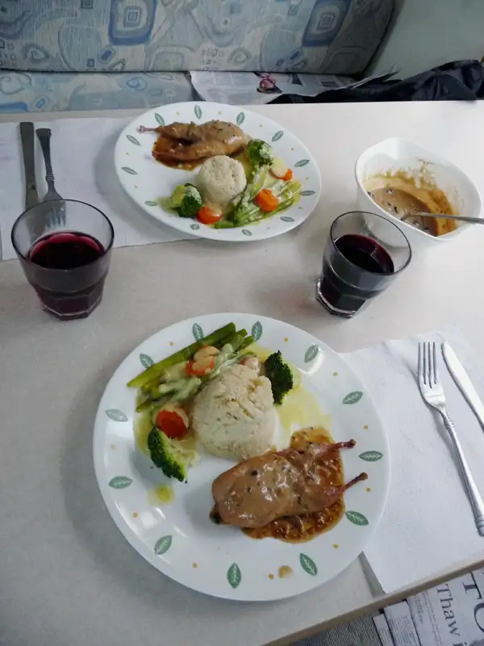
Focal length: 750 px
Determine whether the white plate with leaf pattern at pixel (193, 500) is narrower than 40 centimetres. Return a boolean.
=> true
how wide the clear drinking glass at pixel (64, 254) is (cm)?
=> roughly 8.7 centimetres
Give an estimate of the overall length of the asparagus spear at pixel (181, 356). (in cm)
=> roughly 11.3 centimetres
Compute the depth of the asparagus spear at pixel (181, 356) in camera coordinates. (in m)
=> roughly 0.697 metres
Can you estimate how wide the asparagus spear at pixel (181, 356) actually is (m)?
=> roughly 0.010 metres
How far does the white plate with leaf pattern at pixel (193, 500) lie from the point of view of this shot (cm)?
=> roughly 62.9 centimetres
